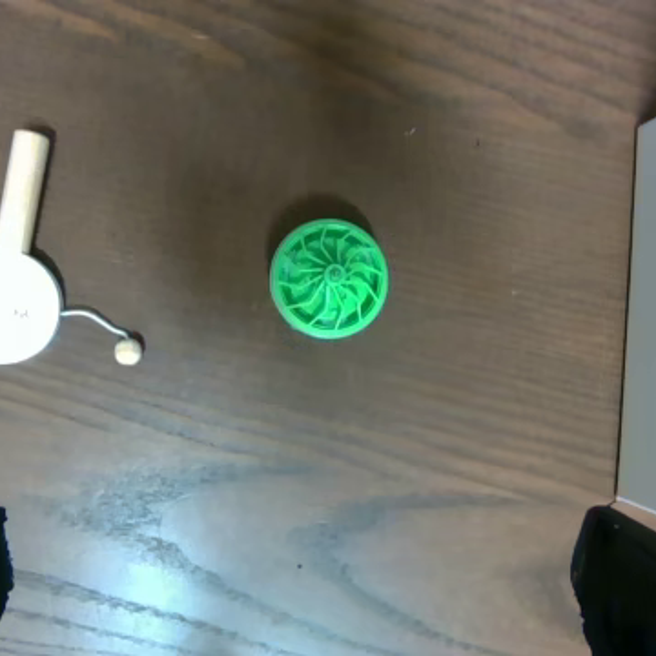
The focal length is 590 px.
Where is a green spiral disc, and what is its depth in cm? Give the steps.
Position in the image: (328, 266)
Opposite edges: (328, 219), (328, 338)
Apparent span = 338 − 219 = 119 px
Actual span ≈ 5.1 cm
Depth = focal length × actual span ÷ apparent span = 590 × 5.1 ÷ 119 = 25.3 cm
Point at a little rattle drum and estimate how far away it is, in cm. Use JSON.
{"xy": [0, 297], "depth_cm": 25.8}
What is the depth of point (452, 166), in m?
0.288
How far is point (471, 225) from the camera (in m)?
0.287
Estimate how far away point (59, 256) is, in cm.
27.1
